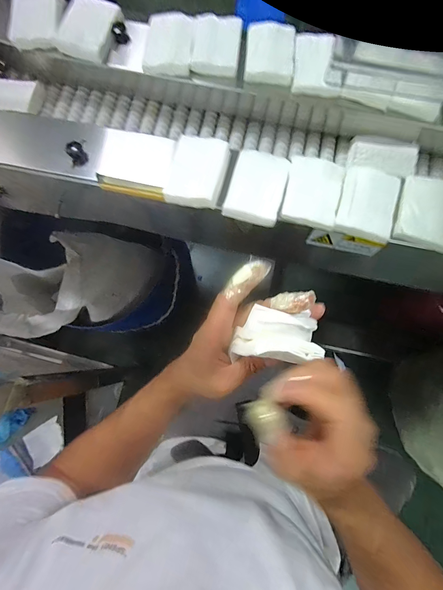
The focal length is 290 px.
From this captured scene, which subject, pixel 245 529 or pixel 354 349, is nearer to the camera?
pixel 245 529

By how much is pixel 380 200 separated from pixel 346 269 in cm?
110.0

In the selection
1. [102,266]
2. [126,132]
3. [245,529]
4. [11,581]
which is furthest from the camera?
[102,266]

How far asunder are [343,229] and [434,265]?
1055 mm

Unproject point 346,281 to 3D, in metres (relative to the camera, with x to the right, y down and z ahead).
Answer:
(0.571, -0.060, 1.326)

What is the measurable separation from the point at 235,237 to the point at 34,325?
674mm

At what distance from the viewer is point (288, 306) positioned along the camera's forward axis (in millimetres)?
254

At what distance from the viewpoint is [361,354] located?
1.20 metres

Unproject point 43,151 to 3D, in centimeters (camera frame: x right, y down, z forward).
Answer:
(-30.7, -24.9, 50.2)

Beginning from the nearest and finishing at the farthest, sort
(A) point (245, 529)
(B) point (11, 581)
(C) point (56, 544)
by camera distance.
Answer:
(B) point (11, 581), (C) point (56, 544), (A) point (245, 529)

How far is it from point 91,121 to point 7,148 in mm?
145

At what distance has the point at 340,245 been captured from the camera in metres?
0.44

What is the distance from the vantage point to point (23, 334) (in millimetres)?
733

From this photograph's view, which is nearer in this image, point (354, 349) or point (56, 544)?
point (56, 544)

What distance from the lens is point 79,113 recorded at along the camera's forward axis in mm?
524

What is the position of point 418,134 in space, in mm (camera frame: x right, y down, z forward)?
(318, -259, 467)

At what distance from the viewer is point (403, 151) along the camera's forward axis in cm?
46.3

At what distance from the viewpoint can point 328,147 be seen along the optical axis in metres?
0.51

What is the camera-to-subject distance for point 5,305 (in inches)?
31.12

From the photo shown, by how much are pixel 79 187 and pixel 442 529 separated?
168.0 cm

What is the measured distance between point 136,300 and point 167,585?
75.8 centimetres

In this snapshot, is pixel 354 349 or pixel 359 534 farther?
pixel 354 349

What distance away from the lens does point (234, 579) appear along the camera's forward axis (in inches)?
8.18
